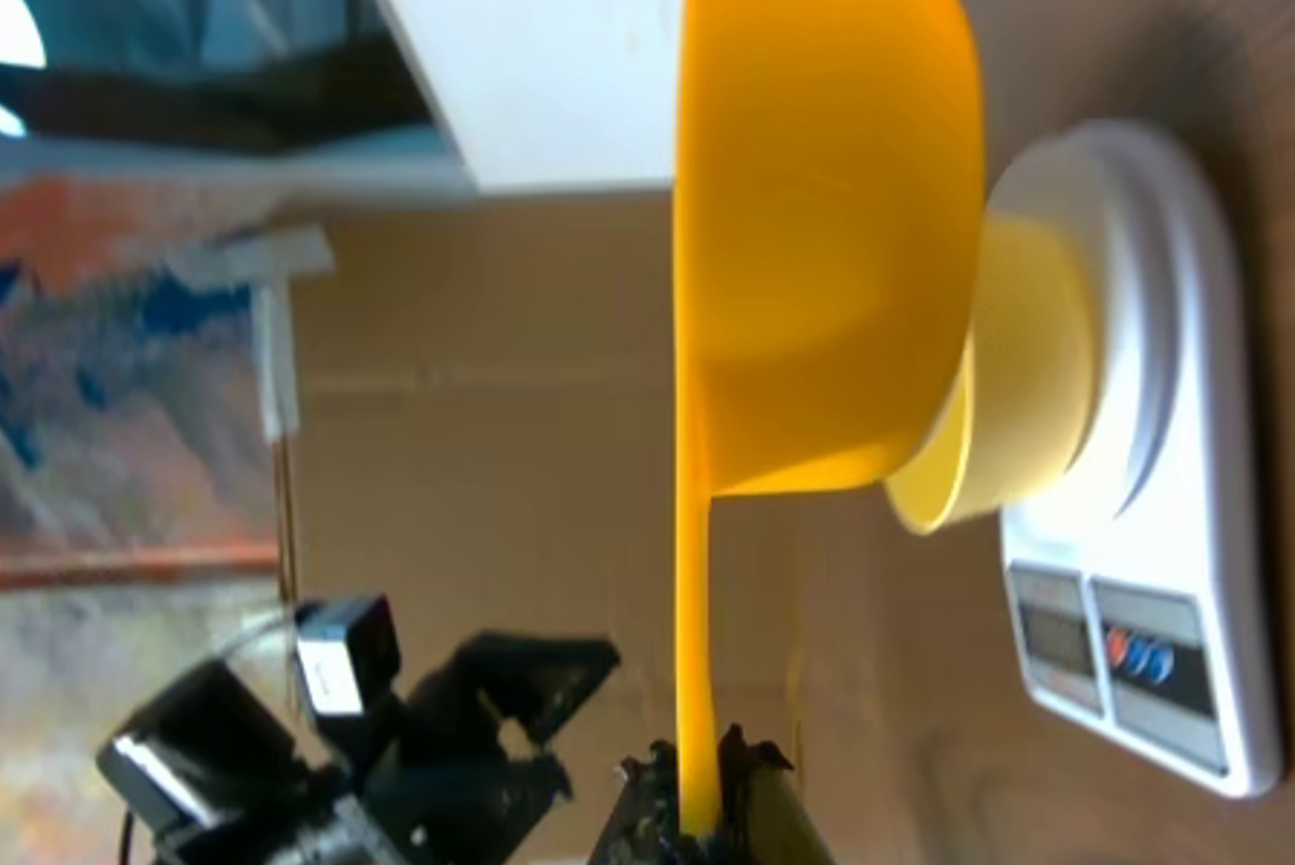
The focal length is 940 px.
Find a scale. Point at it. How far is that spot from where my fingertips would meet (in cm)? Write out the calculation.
Where the fingertips would meet: at (676, 840), depth ~ 9.5 cm
Scale: at (1134, 539), depth ~ 30.9 cm
Ahead = object depth - fingertip depth = 30.9 - 9.5 = 21.4 cm
Right of the fingertips ~ 15.1 cm
Down from the fingertips ~ -2.0 cm
Total distance = sqrt(ahead**2 + right**2 + down**2) = sqrt(21.4**2 + 15.1**2 + (-2.0)**2) = 26.3 cm
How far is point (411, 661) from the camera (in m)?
1.120
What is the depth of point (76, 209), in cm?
110.3
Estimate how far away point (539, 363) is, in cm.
112.9
